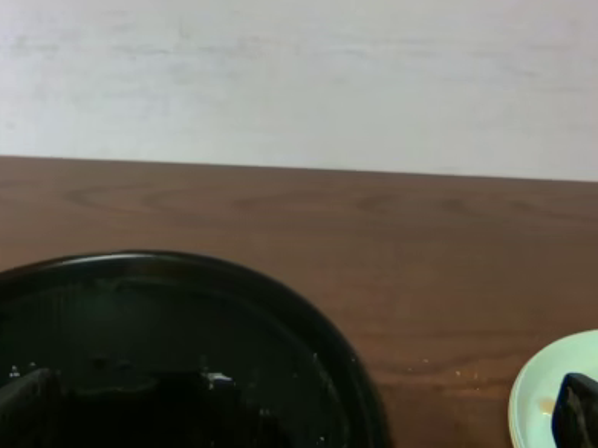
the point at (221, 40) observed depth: 55 centimeters
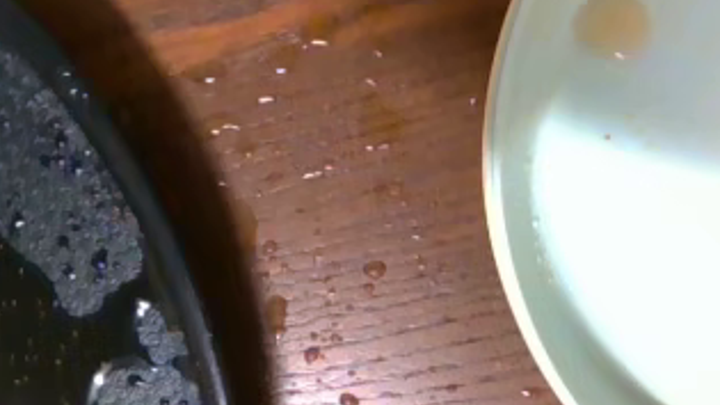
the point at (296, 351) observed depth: 20 centimeters
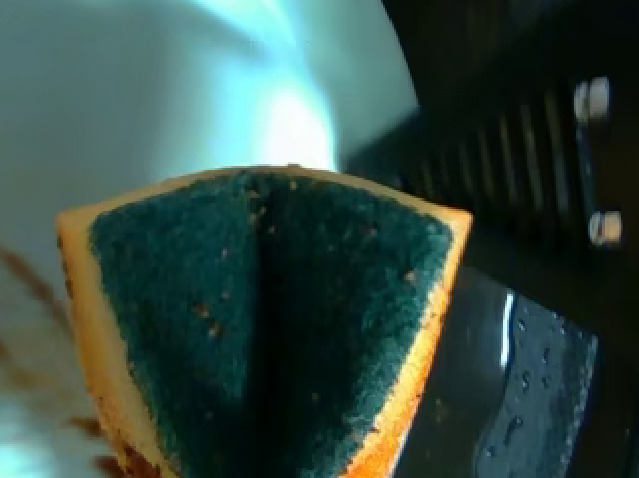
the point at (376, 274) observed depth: 8 centimeters
